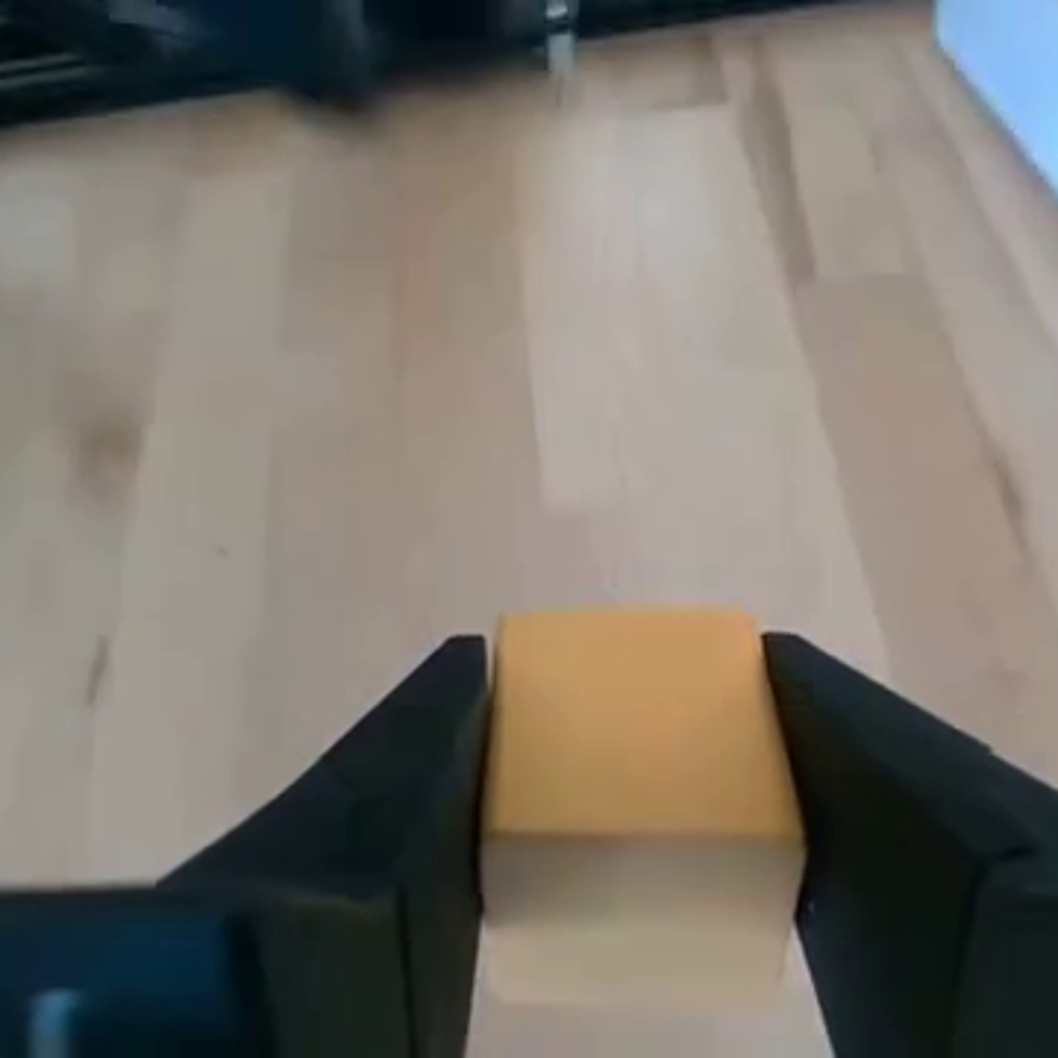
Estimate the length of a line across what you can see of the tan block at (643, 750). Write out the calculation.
True size ≈ 4.2 cm
Edge pixels: (643, 612), (643, 1003)
Apparent size = 1003 - 612 = 391 px
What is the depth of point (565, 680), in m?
0.10
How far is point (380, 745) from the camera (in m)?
0.07
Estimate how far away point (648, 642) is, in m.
0.10
